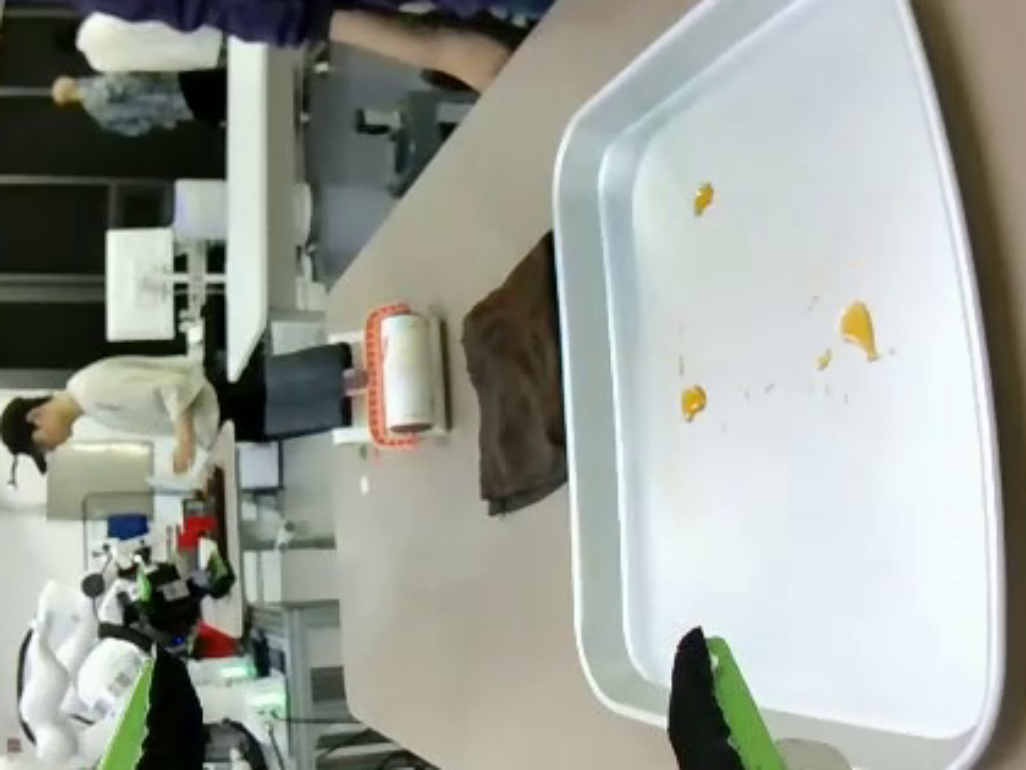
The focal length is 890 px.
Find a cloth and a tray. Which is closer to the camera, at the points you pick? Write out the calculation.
Cloth: at (509, 333), depth ≈ 66.1 cm
Tray: at (753, 187), depth ≈ 40.5 cm
Compare the depths: 40.5 < 66.1
Closer to the camera: tray
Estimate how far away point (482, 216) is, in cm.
74.8
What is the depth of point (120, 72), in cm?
499.4
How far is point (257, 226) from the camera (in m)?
2.142
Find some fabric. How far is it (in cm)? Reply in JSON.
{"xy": [130, 103], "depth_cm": 515.8}
